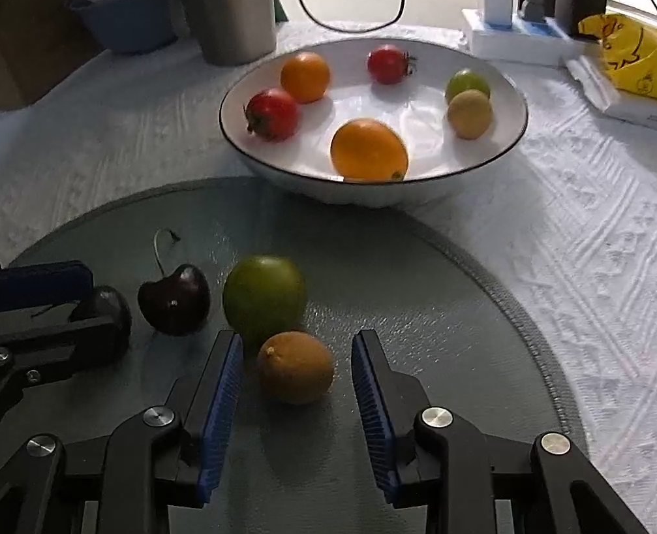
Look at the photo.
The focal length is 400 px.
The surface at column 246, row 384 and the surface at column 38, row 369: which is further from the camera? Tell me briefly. The surface at column 246, row 384, I'd say.
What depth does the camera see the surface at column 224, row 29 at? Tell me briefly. 29.3 cm or so.
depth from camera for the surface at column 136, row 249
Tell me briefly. Somewhere near 18.9 cm.
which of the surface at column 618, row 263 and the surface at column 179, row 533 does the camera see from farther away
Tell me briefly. Looks like the surface at column 618, row 263.
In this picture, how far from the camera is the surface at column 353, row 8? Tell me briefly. Somewhere near 157.5 cm.
